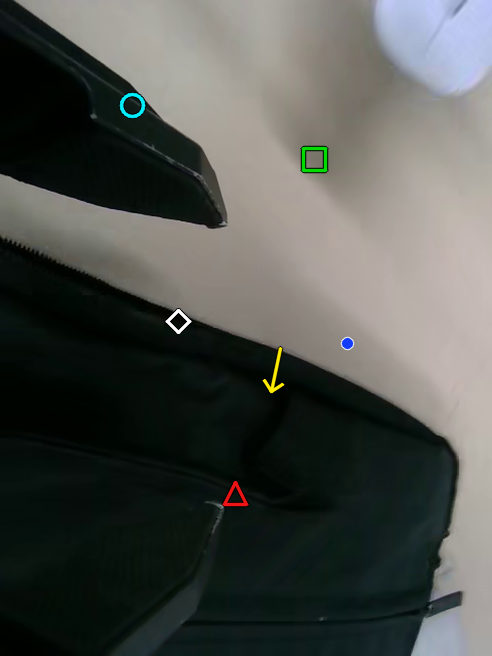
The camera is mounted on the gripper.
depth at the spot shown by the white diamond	14.7 cm
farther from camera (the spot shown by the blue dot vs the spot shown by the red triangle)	the spot shown by the blue dot
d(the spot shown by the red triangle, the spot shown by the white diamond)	6.9 cm
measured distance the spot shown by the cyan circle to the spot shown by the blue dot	15.7 cm
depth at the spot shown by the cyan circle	6.0 cm
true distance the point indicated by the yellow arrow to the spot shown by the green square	10.6 cm
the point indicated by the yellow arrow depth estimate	16.7 cm
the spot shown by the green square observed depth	18.2 cm
